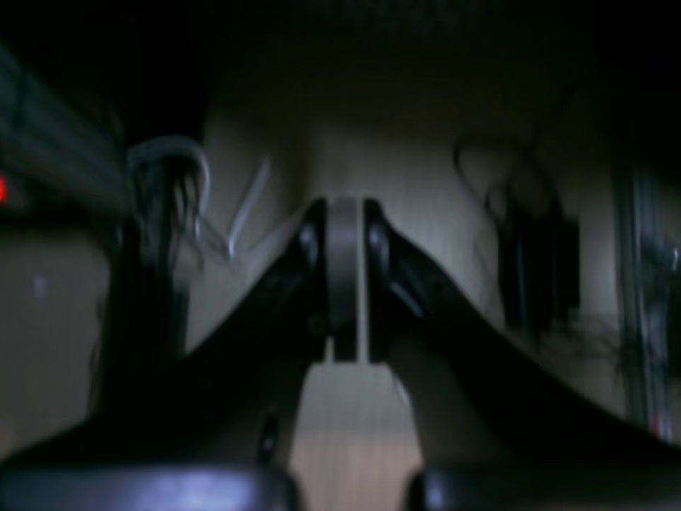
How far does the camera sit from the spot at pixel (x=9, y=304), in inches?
11 in
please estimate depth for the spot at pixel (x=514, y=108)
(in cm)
39 cm
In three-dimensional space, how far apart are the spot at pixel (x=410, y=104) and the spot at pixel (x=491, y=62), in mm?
104 mm
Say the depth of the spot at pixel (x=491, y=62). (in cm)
39 cm
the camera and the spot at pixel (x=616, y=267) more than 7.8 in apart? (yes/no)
Yes
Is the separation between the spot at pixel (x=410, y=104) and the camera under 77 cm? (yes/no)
Yes
